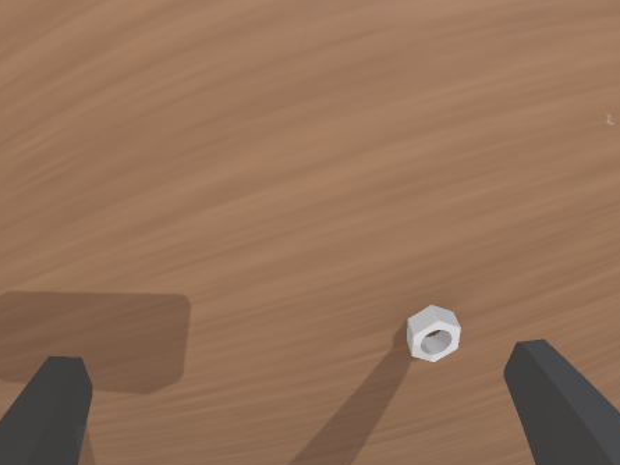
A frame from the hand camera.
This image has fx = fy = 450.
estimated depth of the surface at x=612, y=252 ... 13.7 cm
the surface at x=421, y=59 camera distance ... 10.4 cm
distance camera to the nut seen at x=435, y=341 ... 14.5 cm
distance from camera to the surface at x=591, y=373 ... 16.9 cm
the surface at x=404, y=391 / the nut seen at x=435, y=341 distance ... 2.9 cm
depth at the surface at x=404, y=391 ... 16.1 cm
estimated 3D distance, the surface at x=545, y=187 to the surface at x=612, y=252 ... 4.5 cm
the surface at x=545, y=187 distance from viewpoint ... 12.3 cm
